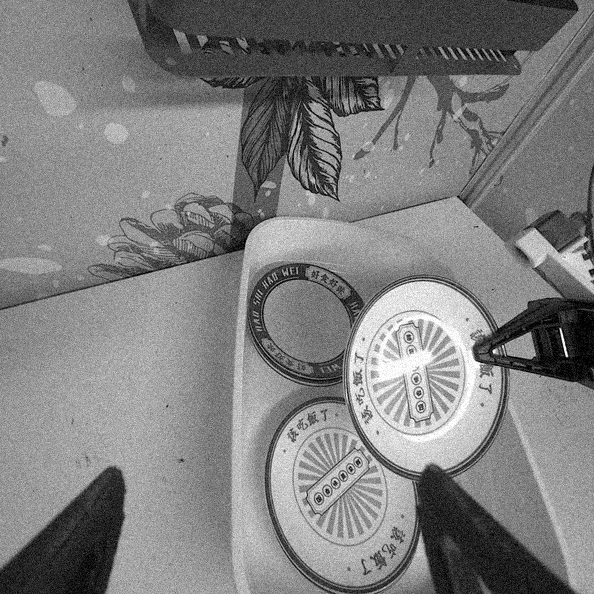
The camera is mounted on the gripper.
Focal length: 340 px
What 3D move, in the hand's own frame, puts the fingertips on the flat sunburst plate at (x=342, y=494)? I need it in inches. right: 3.3, then down: 10.9, then forward: 7.1
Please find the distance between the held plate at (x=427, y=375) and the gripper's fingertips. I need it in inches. 11.3
